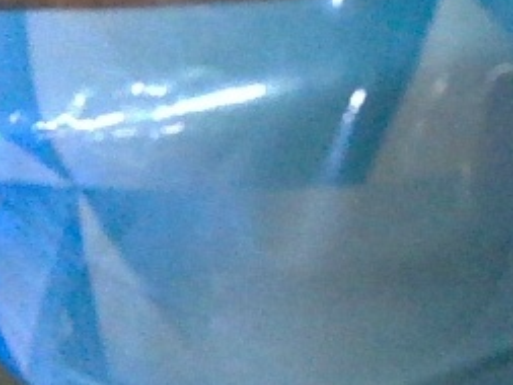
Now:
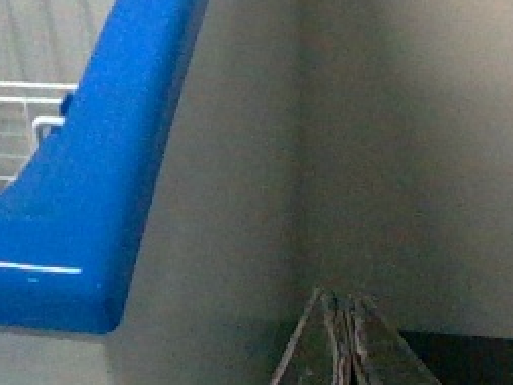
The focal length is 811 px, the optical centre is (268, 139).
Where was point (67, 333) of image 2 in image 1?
out of view
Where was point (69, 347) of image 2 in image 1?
out of view
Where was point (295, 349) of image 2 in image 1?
on the gripper
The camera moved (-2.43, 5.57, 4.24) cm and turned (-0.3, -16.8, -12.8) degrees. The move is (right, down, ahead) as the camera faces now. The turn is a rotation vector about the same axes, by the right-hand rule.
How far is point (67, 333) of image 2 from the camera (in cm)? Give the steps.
Same point in image 1: out of view, so can't triangulate
Depth ≈ 24.6 cm
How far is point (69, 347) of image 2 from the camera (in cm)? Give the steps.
Same point in image 1: out of view, so can't triangulate
Depth ≈ 24.9 cm
